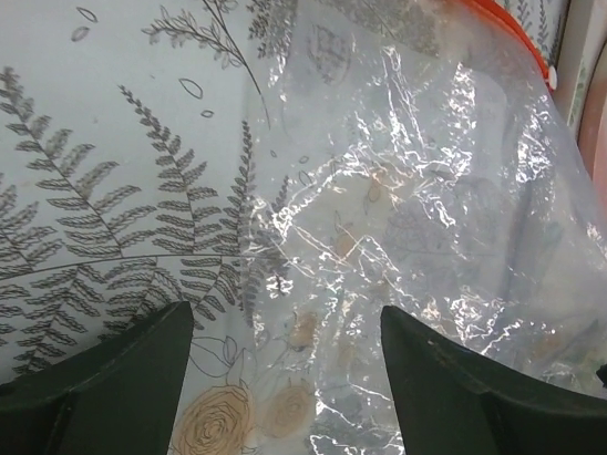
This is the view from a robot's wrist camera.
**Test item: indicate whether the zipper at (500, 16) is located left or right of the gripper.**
right

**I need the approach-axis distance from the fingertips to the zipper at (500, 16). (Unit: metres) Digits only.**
0.182

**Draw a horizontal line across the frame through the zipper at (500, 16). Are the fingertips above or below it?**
below

